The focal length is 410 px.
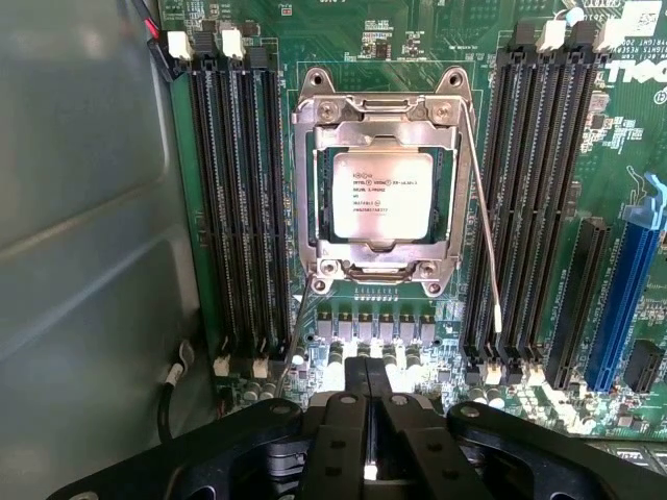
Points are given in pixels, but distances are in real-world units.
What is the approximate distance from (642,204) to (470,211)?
0.076 m

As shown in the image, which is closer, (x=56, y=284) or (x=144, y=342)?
(x=56, y=284)

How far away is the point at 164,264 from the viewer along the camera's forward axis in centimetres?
18.4

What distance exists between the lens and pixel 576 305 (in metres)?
0.193

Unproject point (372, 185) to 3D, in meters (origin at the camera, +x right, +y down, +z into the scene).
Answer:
(0.017, -0.030, 0.178)

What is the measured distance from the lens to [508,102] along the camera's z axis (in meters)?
0.166

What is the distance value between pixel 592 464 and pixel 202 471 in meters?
0.077

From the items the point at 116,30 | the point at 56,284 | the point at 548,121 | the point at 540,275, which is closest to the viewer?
the point at 56,284

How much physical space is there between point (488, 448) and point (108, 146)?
147mm

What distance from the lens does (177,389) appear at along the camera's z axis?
0.198m

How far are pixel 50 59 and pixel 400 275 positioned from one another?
0.507 feet

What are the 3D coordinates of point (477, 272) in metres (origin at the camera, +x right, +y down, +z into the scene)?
(0.069, 0.008, 0.195)

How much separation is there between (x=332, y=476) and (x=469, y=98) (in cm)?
15.1

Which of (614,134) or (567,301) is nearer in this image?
(614,134)

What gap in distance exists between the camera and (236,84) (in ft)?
0.559

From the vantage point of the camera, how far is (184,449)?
86 mm

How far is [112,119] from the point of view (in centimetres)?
14.1

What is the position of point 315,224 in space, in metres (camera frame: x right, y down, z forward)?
(-0.008, -0.014, 0.188)

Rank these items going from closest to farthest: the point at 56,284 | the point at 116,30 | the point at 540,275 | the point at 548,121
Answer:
the point at 56,284, the point at 116,30, the point at 548,121, the point at 540,275

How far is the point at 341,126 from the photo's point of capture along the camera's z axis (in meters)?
0.170

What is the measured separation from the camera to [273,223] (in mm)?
193

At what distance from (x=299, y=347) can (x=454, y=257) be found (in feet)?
0.309

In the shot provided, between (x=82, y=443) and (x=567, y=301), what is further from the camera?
(x=567, y=301)
